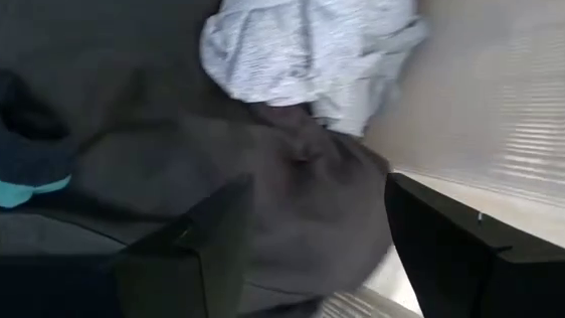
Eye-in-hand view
To aim straight at the dark garment located at (83, 22), how far up or down in the gripper's frame should the gripper travel?
Up by 53mm

How far should the hand move laterally to line up with the dark garment located at (83, 22)?
Left by 116mm

How far should I advance the hand so its fingertips are level with the dark garment located at (83, 22)?
79mm

